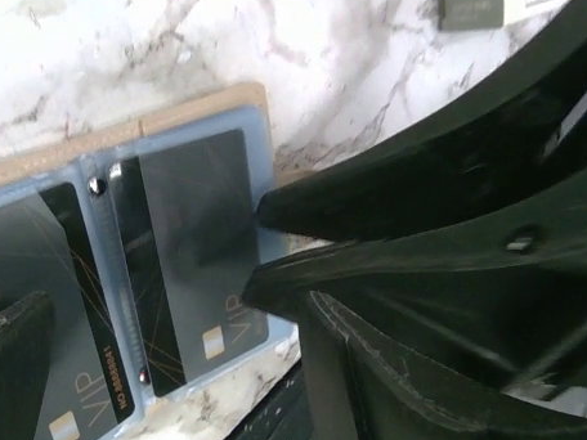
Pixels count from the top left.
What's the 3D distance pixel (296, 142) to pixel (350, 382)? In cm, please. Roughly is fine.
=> 16 cm
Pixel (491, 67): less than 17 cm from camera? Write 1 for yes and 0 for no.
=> 0
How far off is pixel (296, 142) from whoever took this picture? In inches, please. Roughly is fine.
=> It's 10 in away.
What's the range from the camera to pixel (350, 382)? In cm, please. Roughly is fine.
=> I'd estimate 10 cm.
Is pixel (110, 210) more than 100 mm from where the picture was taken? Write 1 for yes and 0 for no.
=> 1
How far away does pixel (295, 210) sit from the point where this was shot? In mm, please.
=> It's about 200 mm away.
